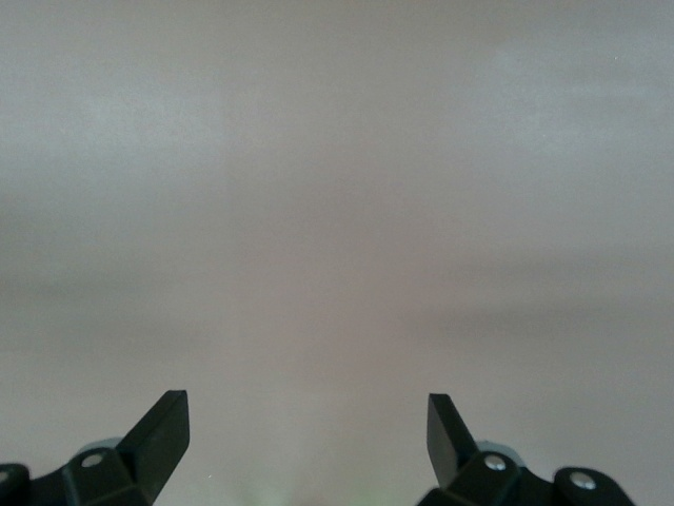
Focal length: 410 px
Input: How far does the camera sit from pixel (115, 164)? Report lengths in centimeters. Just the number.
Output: 54.7
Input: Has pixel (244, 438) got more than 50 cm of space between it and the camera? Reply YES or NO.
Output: YES
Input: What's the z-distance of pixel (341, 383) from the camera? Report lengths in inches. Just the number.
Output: 23.8
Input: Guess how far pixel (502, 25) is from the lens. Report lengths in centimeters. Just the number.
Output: 51.0
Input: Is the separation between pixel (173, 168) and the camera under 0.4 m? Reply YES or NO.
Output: NO
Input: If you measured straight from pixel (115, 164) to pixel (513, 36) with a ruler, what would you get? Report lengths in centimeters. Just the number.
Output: 54.7
